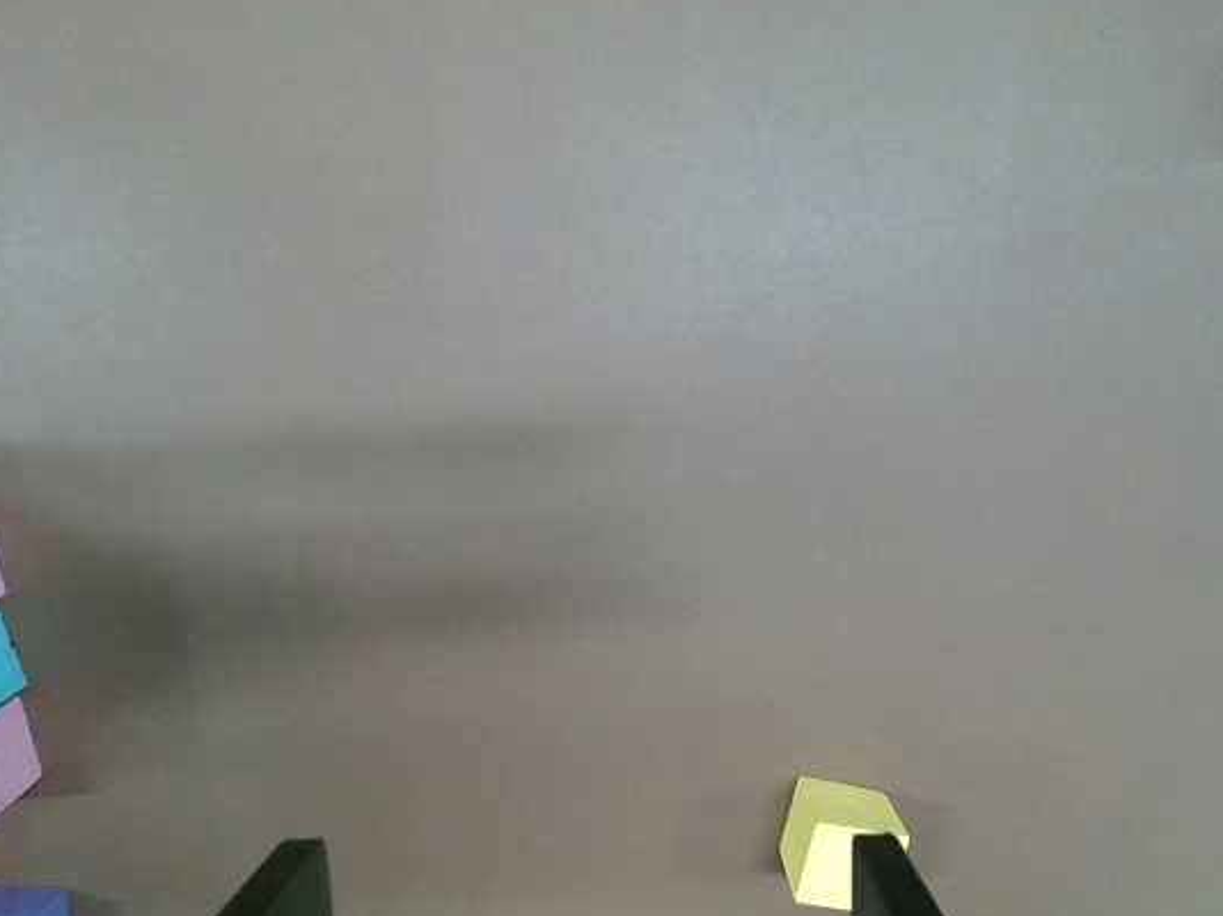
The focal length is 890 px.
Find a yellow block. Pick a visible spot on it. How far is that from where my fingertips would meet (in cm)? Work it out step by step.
Where the fingertips would meet: at (592, 850), depth ≈ 16.4 cm
Yellow block: at (832, 811), depth ≈ 57.6 cm
Forward = object depth - fingertip depth = 57.6 - 16.4 = 41.2 cm
Right of the fingertips ≈ 12.9 cm
Down from the fingertips ≈ 12.5 cm
Total distance = √(forward² + right² + down²) = √(41.2² + 12.9² + 12.5²) = 44.9 cm
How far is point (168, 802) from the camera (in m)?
0.601
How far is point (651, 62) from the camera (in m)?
0.499
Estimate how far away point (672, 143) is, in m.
0.509
